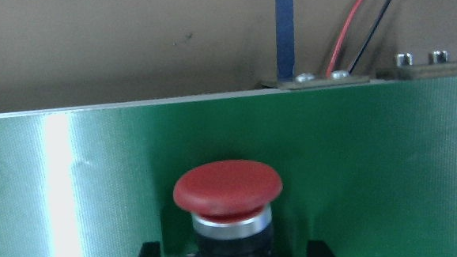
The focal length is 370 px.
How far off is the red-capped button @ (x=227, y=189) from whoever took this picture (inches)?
5.2in
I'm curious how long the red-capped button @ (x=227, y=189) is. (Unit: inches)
1.6in
